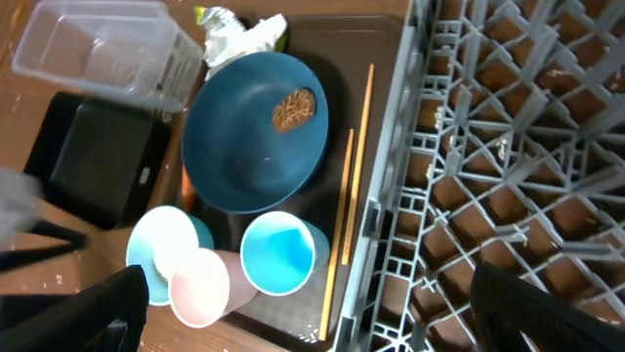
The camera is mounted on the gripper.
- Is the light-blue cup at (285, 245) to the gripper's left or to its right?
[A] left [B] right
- A
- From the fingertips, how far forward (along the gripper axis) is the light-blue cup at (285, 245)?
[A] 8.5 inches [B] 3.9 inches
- A
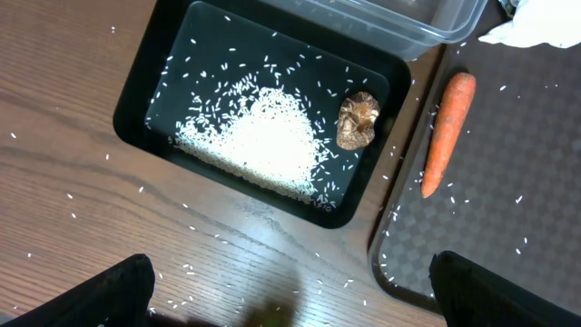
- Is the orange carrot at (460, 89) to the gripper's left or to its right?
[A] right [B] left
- A
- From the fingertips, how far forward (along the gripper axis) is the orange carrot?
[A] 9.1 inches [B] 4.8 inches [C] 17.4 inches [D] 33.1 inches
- A
